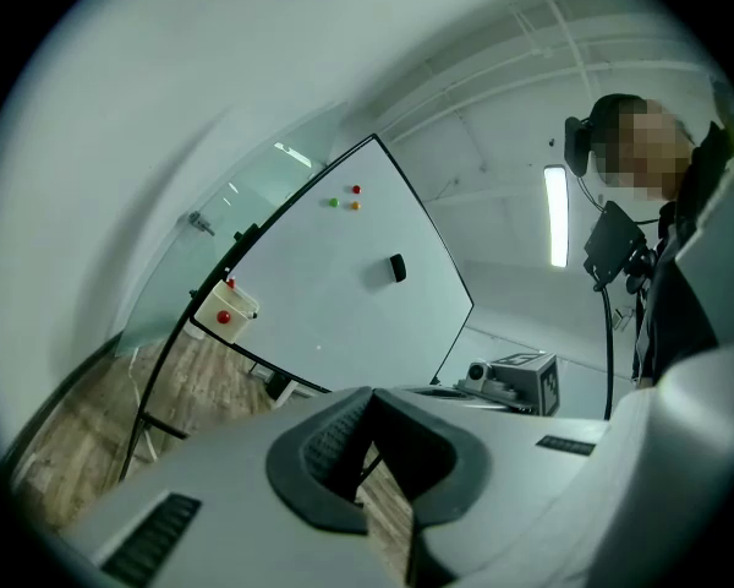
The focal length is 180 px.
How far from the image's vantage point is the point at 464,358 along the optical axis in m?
2.913

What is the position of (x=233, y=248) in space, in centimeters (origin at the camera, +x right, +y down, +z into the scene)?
(-36.1, -12.4, 43.1)

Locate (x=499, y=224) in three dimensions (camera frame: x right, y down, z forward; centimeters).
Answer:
(208.9, -110.1, 243.7)

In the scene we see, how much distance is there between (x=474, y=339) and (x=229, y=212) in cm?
367.4

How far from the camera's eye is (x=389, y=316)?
771 millimetres

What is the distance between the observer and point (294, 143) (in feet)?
3.689

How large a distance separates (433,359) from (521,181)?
243.5 cm

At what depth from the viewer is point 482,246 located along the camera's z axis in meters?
3.034

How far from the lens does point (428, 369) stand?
1.004 meters

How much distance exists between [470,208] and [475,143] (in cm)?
106.0

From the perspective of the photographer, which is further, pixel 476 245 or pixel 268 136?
pixel 476 245

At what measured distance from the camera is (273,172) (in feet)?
3.851

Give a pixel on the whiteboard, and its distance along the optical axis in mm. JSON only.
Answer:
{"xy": [335, 290], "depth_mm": 624}

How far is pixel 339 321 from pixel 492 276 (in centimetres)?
359.7

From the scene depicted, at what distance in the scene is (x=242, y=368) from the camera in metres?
1.803

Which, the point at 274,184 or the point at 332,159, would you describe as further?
the point at 332,159

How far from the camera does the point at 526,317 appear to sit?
8.306ft

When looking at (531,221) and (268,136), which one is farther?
(531,221)

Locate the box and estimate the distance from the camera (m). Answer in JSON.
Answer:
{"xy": [226, 310], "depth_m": 0.371}
